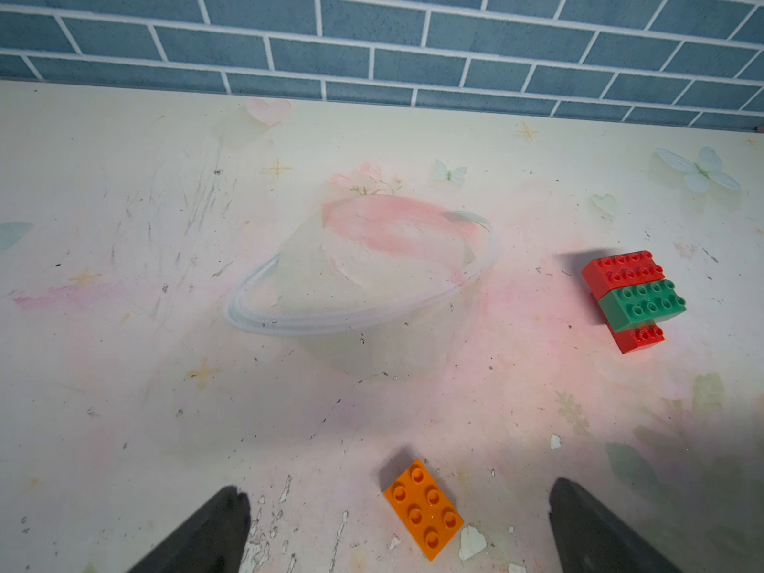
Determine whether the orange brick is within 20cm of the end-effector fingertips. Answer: yes
